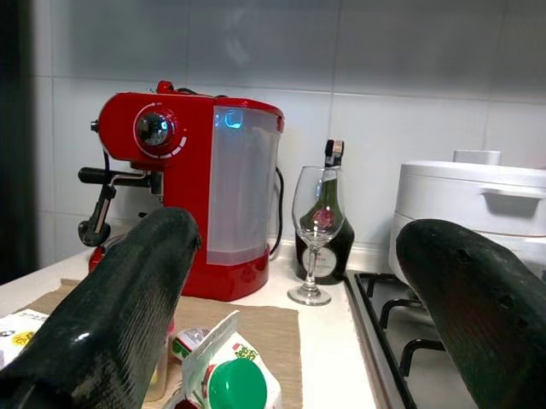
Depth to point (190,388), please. Approximately 15.3 centimetres.
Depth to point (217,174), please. Approximately 45.4 centimetres.
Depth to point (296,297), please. Approximately 48.9 centimetres.
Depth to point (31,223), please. Approximately 70.7 centimetres.
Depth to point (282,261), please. Approximately 63.1 centimetres.
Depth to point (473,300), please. Approximately 7.0 centimetres.
